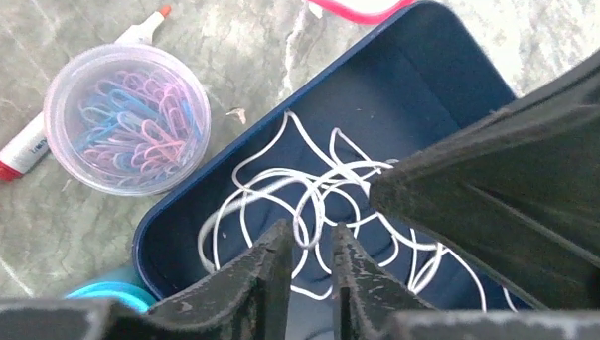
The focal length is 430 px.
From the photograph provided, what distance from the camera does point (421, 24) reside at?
8.70 inches

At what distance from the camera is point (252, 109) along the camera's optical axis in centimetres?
23.4

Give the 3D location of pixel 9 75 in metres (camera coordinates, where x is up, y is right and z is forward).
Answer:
(0.044, -0.134, 0.207)

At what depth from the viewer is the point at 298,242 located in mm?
230

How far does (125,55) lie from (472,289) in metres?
0.224

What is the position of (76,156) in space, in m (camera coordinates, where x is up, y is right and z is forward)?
(0.005, -0.084, 0.168)

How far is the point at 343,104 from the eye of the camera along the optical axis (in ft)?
0.802

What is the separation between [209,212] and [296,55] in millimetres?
99

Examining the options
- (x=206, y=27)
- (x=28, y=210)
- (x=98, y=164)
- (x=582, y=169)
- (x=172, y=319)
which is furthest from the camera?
(x=206, y=27)

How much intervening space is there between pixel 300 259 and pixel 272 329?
0.117m

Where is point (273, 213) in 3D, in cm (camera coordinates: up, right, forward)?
(-2.3, -1.3, 22.9)

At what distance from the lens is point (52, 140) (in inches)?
6.36

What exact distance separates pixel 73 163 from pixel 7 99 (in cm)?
7.1

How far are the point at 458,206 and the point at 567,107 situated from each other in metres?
0.042

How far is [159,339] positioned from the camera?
1.67 inches

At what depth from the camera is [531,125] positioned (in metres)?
0.099

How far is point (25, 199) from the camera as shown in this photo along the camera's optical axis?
0.669ft

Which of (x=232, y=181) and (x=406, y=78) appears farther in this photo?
(x=406, y=78)

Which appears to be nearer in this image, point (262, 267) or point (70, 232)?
point (262, 267)

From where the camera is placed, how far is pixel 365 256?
106mm

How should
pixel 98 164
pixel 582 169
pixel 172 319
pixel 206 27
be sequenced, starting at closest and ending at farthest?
pixel 172 319 < pixel 582 169 < pixel 98 164 < pixel 206 27

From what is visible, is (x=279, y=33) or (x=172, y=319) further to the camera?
(x=279, y=33)

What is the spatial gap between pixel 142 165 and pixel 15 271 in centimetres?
8.3
